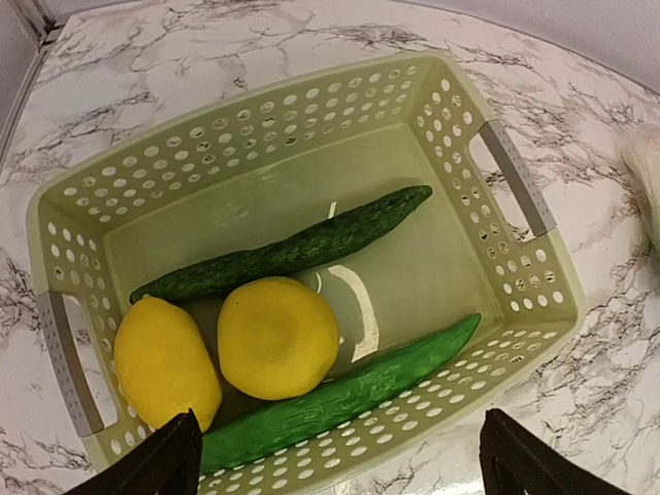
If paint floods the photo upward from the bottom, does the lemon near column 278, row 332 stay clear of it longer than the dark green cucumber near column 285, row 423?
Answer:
Yes
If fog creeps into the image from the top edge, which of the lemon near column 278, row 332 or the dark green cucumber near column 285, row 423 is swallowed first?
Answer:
The lemon
